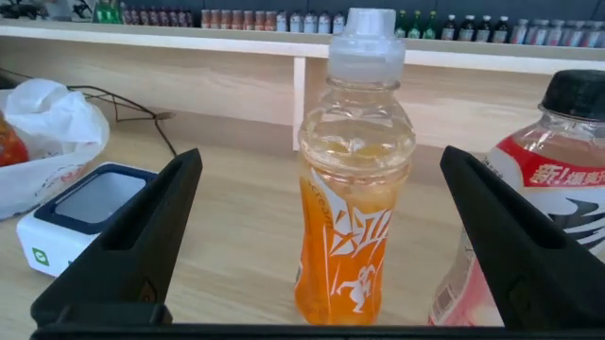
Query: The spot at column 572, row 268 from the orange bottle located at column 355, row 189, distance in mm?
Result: The straight-line distance between the spot at column 572, row 268 and the orange bottle located at column 355, row 189 is 89 mm.
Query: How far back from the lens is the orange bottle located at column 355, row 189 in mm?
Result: Along the camera's viewing axis, the orange bottle located at column 355, row 189 is 150 mm out.
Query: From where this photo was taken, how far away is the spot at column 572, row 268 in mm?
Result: The depth at the spot at column 572, row 268 is 69 mm.
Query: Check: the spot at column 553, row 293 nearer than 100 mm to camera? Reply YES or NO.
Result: YES
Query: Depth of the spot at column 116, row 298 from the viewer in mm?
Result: The camera sees the spot at column 116, row 298 at a depth of 63 mm.
